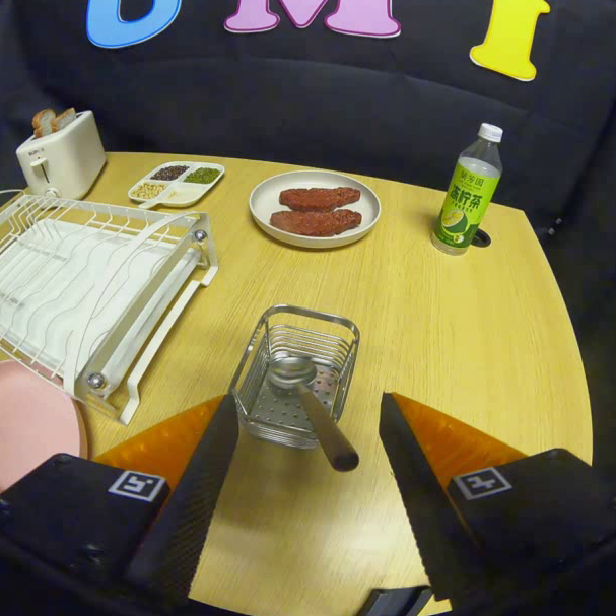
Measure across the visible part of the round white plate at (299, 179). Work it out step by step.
Real size ≈ 19.7 cm
Opposite edges: (250, 209), (381, 209)
Size in the image = 381 - 250 = 131 px
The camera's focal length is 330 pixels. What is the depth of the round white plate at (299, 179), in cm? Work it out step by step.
Depth = focal length × real size / size in the image = 330 × 19.7 / 131 = 49.6 cm
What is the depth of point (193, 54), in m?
0.532
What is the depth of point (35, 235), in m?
0.432
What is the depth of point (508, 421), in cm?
25.9
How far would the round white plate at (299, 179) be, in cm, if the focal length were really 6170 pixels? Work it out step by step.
Depth = focal length × real size / size in the image = 6170 × 19.7 / 131 = 927.9 cm
